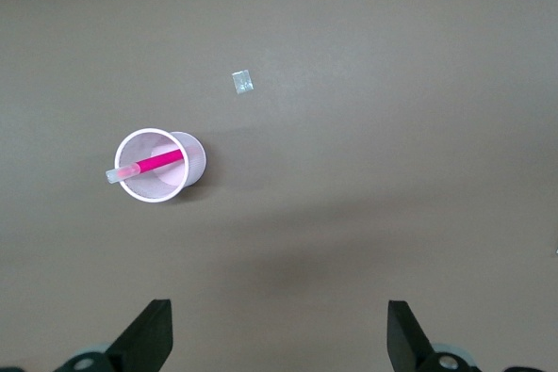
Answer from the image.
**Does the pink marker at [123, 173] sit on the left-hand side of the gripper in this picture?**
Yes.

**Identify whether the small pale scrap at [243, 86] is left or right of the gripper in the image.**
Left.

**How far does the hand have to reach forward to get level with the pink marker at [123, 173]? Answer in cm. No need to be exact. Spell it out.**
Twenty-seven centimetres.

